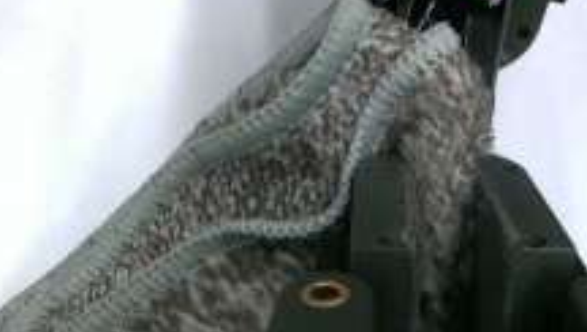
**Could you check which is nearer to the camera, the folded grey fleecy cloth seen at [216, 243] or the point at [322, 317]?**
the point at [322, 317]

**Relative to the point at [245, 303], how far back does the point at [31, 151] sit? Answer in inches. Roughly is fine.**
about 3 in

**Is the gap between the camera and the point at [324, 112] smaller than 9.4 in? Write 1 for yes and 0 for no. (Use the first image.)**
1

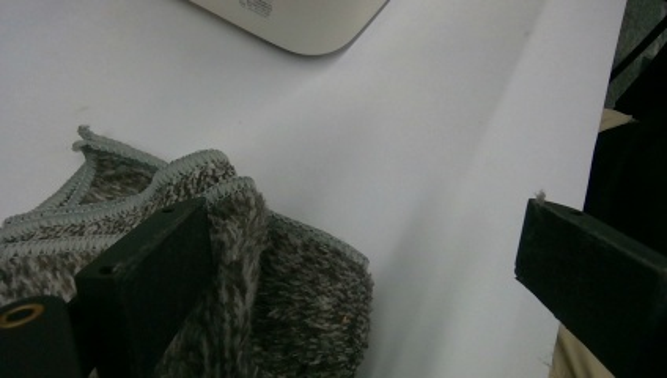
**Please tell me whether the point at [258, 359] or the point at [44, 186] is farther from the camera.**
the point at [44, 186]

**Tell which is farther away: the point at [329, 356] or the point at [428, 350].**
the point at [428, 350]

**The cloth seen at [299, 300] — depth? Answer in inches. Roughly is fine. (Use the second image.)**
about 5 in

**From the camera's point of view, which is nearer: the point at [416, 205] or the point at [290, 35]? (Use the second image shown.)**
the point at [416, 205]

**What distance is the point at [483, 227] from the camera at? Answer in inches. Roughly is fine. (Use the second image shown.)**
about 7 in

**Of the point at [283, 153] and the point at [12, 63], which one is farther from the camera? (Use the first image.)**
the point at [12, 63]

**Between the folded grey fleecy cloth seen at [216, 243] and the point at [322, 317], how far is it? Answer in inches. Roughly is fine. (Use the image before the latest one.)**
about 2 in

